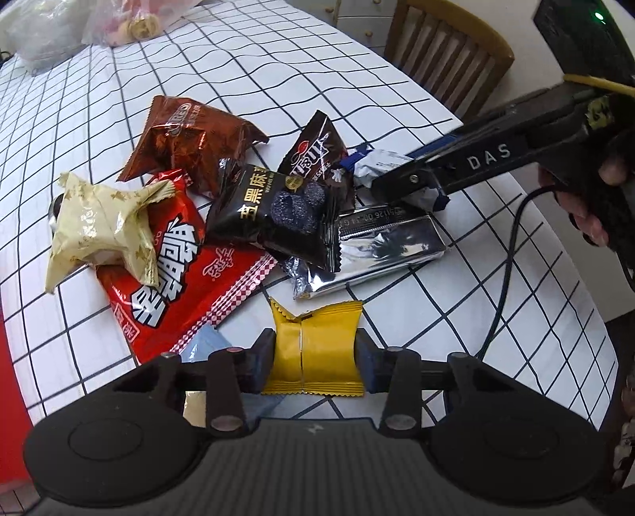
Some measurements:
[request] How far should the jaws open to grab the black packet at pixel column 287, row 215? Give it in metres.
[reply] 0.041 m.
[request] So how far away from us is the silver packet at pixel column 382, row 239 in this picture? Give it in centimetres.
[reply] 18.1 cm.
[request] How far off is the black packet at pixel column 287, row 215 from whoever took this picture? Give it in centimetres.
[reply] 14.8 cm.
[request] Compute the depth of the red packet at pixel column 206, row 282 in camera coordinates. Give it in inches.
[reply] 6.1 in.
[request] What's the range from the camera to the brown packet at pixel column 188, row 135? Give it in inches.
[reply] 6.3 in.
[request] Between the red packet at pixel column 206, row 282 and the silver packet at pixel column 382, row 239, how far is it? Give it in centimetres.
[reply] 10.8 cm.
